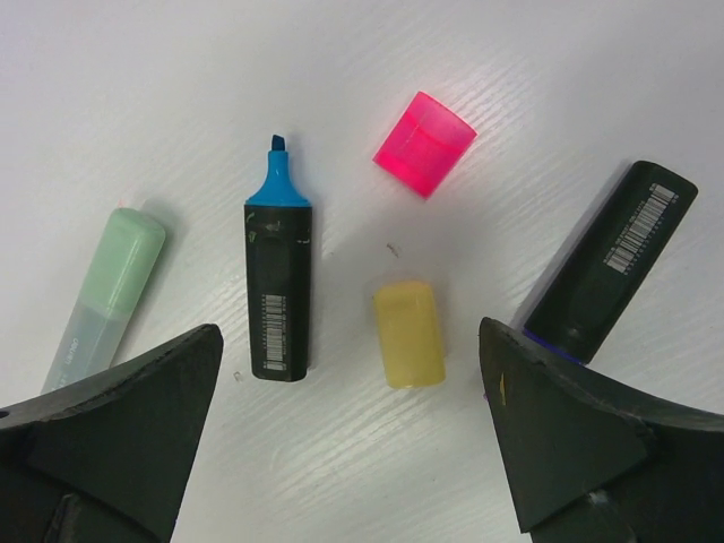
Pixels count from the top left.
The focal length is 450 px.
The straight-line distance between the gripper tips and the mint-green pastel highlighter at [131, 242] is 10.0 centimetres.
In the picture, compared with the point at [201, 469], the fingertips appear higher.
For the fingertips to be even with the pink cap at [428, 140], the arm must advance 6.1 centimetres.
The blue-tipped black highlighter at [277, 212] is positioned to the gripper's left.
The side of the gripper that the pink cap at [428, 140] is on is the right.
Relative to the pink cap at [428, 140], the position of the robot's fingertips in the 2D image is lower.
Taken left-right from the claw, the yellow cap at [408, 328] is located 2.2 centimetres right.
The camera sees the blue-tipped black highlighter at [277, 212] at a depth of 17.1 centimetres.
